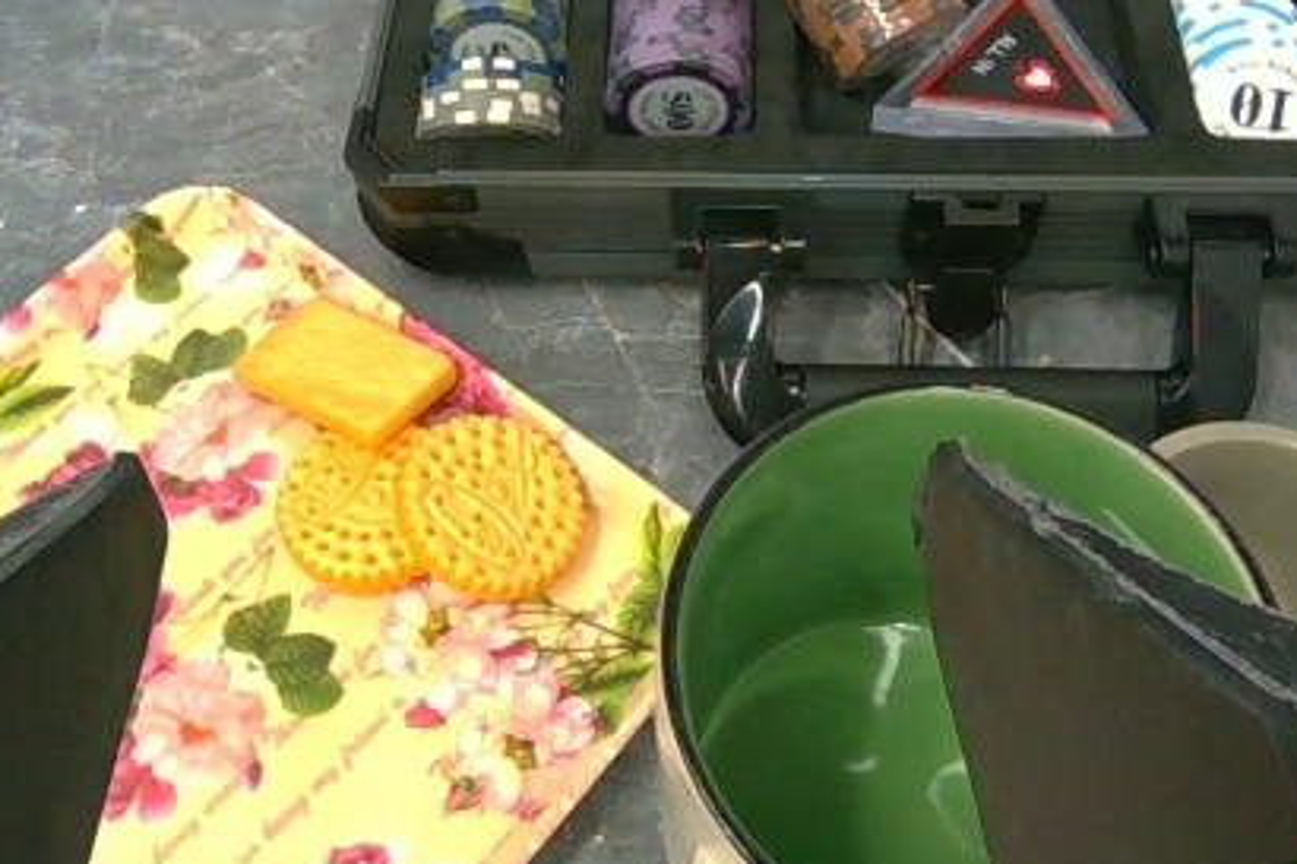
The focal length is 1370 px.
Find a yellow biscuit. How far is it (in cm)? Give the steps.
Position in the image: (485, 473)
Edge pixels: (400, 507), (583, 507)
Span in pixels = 583 - 400 = 183 px
Actual span: about 4.6 cm
Distance from the camera = focal length * actual span / span in pixels = 1370 * 4.6 / 183 = 34.4 cm
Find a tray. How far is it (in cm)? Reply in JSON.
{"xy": [346, 802], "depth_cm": 31.8}
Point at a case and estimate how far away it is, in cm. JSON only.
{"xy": [811, 200], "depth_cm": 35.3}
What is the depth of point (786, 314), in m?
0.38
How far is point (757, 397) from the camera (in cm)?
34.8
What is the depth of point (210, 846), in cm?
31.3
